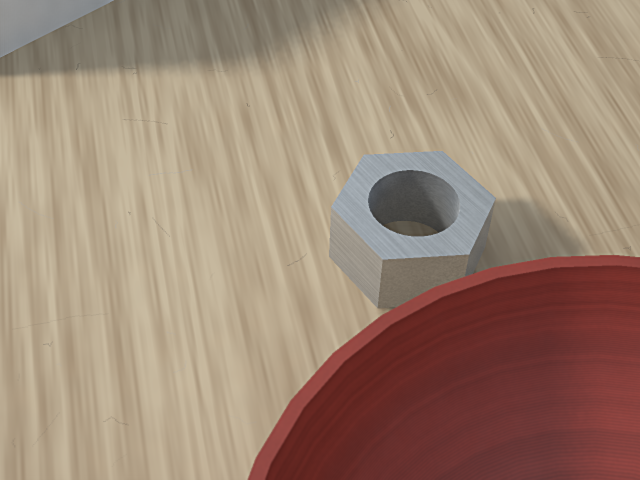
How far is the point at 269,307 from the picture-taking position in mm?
266

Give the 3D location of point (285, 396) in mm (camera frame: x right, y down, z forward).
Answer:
(-9, 39, 248)

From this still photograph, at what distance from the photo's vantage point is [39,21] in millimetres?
338

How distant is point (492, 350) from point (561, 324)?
17 millimetres

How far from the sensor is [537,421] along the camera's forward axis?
22.6cm

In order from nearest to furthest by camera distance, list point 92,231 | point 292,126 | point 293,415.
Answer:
point 293,415, point 92,231, point 292,126

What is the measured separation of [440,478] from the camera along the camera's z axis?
0.22m

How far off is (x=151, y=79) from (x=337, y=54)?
0.208 ft

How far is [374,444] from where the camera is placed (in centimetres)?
21.0

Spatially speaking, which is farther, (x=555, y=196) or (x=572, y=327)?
(x=555, y=196)

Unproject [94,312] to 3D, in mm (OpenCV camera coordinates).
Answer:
(-60, 19, 264)

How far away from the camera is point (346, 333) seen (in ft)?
0.86

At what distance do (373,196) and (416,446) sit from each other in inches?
3.16

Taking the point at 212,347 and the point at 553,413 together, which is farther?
the point at 212,347

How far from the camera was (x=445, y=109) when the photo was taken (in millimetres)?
321

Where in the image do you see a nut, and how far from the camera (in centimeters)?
[413,199], 28.1 centimeters

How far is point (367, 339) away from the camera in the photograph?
0.658 ft

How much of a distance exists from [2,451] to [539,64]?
0.21 metres
